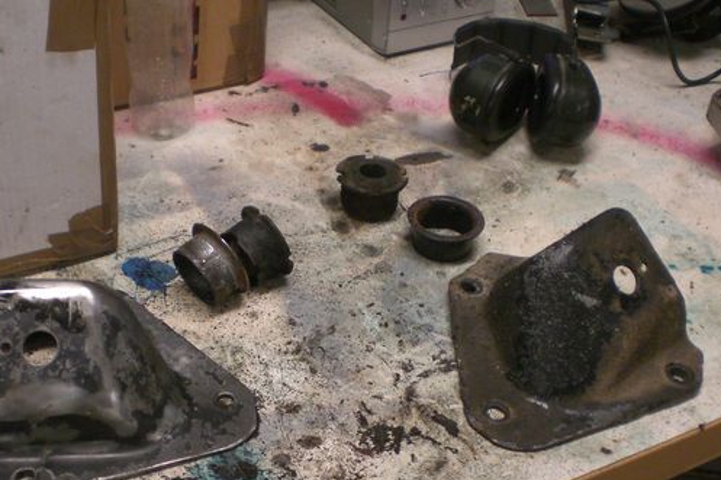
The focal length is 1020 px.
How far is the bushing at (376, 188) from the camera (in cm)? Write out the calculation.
Edges: (337, 180), (408, 180)
Real span ≈ 6.5 cm
Apparent span = 408 − 337 = 71 px
Depth = focal length × real span / apparent span = 1020 × 6.5 / 71 = 93.4 cm
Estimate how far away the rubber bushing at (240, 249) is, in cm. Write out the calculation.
Edges: (180, 277), (280, 230)
Real span ≈ 8.9 cm
Apparent span = √((280 − 180)² + (277 − 230)²) = 110 px
Depth = focal length × real span / apparent span = 1020 × 8.9 / 110 = 82.5 cm
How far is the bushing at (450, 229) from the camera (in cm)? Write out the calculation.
Edges: (408, 227), (484, 227)
Real span ≈ 6.7 cm
Apparent span = 484 − 408 = 76 px
Depth = focal length × real span / apparent span = 1020 × 6.7 / 76 = 89.9 cm
